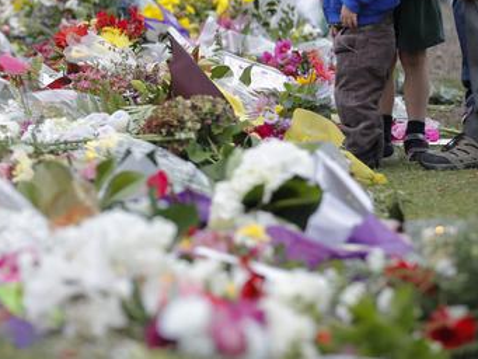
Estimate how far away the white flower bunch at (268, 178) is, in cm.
650.8
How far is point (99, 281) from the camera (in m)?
5.219
